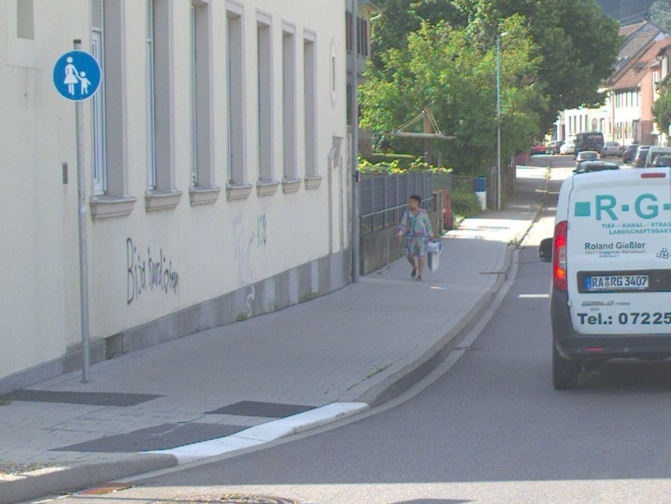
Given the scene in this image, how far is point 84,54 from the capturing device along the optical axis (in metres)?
18.0

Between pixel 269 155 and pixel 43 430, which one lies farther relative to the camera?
pixel 269 155

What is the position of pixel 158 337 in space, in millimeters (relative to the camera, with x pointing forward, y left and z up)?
(22033, 1762, -849)

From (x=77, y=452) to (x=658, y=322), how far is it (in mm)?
5811

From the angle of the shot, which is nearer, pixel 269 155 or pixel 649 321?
pixel 649 321

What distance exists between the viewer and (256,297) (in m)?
27.7

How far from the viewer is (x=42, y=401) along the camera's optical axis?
53.5 ft

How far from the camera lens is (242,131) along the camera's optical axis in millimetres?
26897

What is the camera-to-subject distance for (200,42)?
24.3 metres

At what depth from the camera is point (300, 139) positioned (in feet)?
104

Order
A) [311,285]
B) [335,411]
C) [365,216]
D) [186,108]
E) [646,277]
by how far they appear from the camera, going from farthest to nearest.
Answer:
[365,216] > [311,285] > [186,108] > [646,277] > [335,411]

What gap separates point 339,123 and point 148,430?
21376 millimetres

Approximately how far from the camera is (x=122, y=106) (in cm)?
2145

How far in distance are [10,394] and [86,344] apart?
7.52 feet

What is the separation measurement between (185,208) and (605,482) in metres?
12.1

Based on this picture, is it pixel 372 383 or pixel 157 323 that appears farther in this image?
pixel 157 323

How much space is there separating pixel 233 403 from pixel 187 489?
4.71m

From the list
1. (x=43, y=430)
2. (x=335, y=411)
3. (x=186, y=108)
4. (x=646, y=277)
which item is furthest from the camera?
(x=186, y=108)

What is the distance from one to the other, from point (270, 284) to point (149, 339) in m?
7.49

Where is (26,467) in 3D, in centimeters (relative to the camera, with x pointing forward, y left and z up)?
(1267, 176, -122)

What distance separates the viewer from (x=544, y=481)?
475 inches

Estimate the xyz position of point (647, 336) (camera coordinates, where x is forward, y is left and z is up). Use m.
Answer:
(17.71, -2.51, -0.67)

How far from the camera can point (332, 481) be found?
40.5ft
